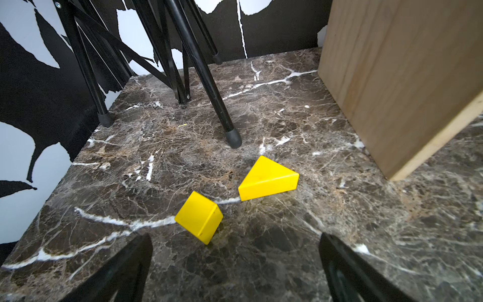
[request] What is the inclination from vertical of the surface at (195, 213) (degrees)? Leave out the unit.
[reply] 82
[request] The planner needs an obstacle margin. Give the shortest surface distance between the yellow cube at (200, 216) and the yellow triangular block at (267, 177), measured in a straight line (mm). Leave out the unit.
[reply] 23
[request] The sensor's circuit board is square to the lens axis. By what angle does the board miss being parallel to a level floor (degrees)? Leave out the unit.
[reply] 39
